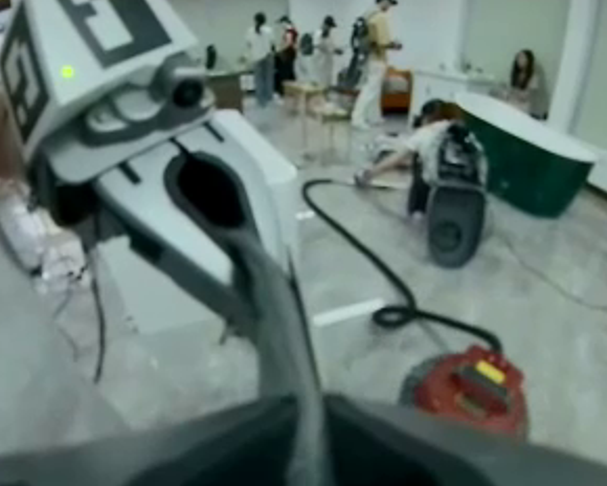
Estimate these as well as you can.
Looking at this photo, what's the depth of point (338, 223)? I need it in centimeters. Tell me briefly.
I'd estimate 199.3 cm.
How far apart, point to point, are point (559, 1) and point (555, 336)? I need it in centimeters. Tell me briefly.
About 340.4 cm, straight-line.
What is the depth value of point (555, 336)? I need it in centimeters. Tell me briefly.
I'd say 115.2 cm.
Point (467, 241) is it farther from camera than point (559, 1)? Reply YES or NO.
NO
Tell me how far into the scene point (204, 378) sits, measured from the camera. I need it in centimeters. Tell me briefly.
109.5 cm.
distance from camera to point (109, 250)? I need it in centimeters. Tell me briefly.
Its depth is about 103.5 cm.
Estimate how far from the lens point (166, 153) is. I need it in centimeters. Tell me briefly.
Point (166, 153) sits about 16.4 cm away.
